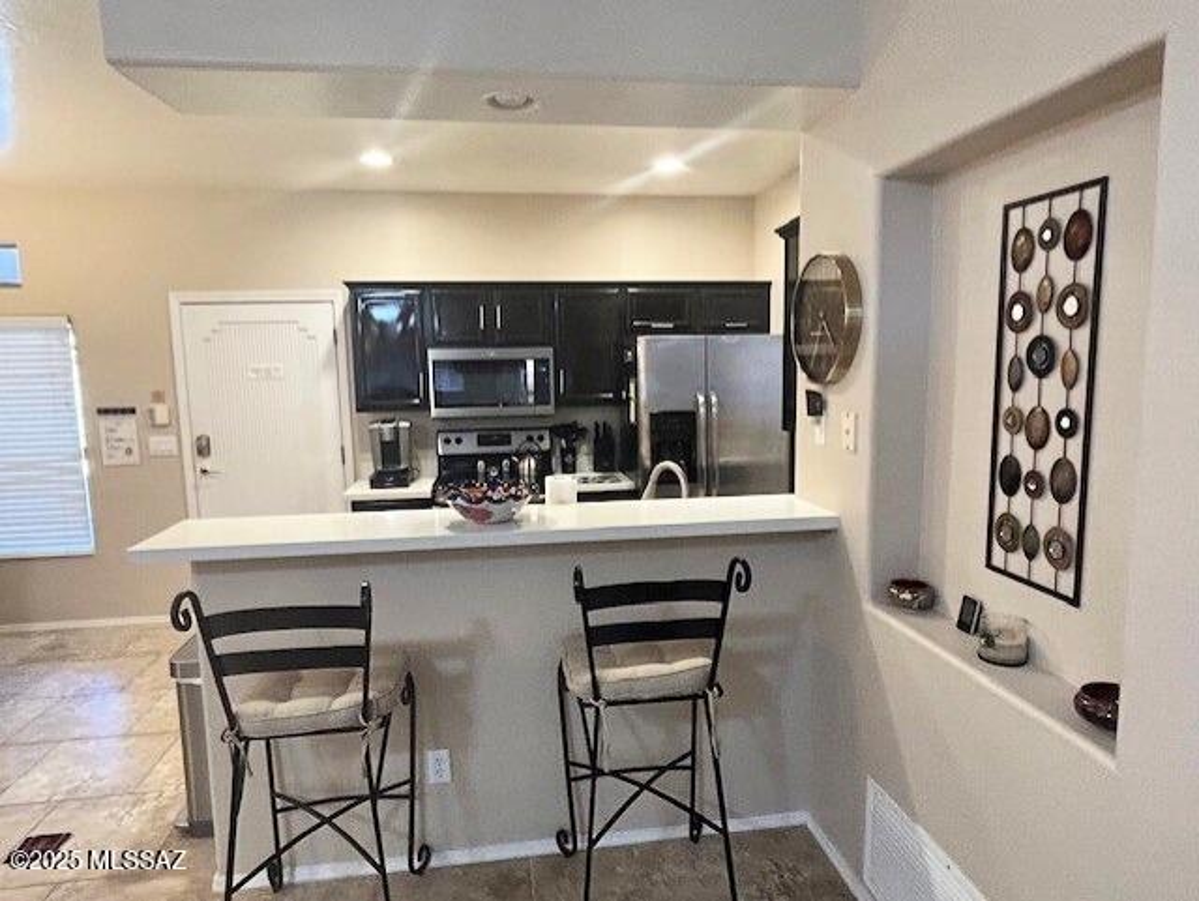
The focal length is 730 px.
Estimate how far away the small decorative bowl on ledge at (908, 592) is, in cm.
199.3
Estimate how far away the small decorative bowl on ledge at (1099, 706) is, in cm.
136.2
